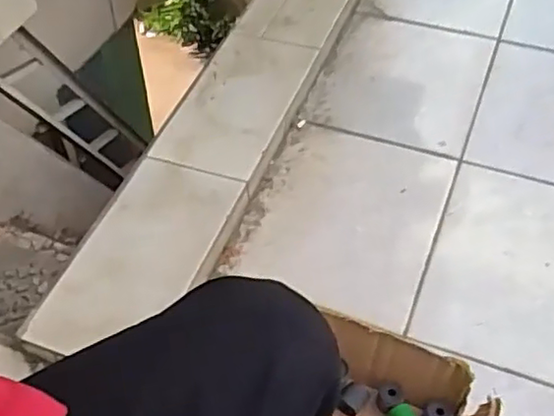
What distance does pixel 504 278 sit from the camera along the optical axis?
1053 mm

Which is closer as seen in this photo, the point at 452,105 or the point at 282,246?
the point at 282,246

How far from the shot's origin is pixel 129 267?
102.5cm

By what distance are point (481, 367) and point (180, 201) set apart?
53.8cm

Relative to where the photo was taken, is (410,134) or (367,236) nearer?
(367,236)

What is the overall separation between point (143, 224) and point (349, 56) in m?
0.658

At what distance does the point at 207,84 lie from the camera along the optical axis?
1.307 meters

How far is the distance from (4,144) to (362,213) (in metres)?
1.236

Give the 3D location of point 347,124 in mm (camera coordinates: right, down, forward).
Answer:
(143, -169, 1328)

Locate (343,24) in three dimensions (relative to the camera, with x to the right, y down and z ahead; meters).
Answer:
(0.150, -0.415, 1.490)

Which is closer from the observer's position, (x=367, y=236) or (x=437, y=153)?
(x=367, y=236)

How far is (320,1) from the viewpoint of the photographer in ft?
4.853

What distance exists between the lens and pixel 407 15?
1571 mm

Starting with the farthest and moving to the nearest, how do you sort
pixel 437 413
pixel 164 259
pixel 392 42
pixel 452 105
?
pixel 392 42 > pixel 452 105 > pixel 164 259 > pixel 437 413

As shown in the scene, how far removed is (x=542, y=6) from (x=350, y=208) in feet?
2.632

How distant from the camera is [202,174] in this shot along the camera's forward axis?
1148mm

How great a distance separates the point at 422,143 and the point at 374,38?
0.352 m

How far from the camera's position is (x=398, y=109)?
1347 mm

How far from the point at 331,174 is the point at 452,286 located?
1.001 ft

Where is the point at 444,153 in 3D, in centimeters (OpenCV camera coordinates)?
(31.6, -10.2, 125.0)

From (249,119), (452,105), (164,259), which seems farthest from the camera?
(452,105)

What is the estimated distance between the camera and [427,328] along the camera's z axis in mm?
989

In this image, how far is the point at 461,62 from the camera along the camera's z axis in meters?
1.427
